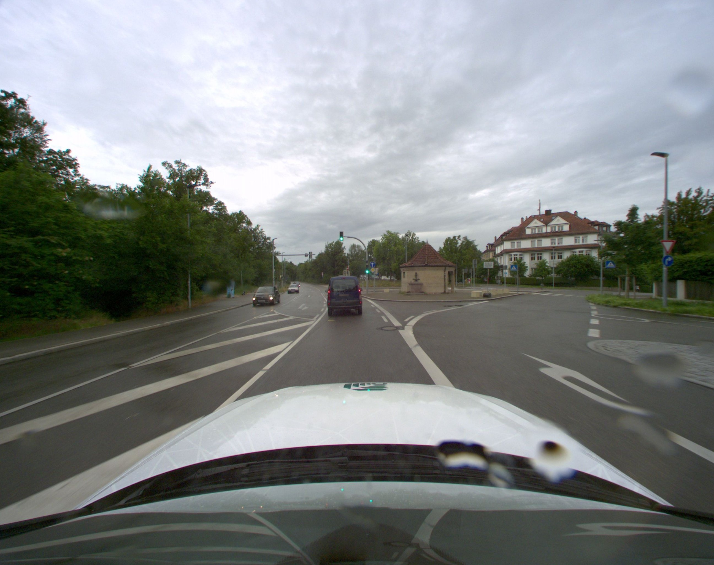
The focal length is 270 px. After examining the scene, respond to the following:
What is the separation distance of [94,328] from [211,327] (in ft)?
15.0

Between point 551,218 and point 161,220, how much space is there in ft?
250

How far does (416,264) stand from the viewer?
81.5 feet

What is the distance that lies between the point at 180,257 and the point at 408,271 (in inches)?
704

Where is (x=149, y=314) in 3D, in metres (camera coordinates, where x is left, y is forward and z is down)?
(12.74, 16.01, 2.01)

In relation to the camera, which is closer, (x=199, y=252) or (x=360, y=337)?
(x=360, y=337)

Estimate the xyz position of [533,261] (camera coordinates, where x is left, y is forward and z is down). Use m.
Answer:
(-40.29, 62.57, -4.58)

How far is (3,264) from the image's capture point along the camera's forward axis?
8332 mm

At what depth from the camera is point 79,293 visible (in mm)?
11580

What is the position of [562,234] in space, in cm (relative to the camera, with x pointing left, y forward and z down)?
(-4438, 5901, -1009)

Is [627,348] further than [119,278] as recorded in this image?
No

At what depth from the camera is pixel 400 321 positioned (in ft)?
32.3

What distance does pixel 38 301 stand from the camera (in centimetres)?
1015

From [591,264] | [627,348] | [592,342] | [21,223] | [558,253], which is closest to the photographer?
[627,348]

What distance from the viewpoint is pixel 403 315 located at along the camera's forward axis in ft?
38.4

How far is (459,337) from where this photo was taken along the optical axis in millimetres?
7240

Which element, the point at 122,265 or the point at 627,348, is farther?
the point at 122,265

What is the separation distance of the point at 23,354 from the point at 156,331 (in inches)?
136

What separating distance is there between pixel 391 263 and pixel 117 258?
4753 cm

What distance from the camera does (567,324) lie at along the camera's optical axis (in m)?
9.80

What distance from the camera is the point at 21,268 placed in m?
9.97

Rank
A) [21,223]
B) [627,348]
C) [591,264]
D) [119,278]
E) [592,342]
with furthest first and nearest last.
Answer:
1. [591,264]
2. [119,278]
3. [21,223]
4. [592,342]
5. [627,348]

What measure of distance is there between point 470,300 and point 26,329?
21837 millimetres
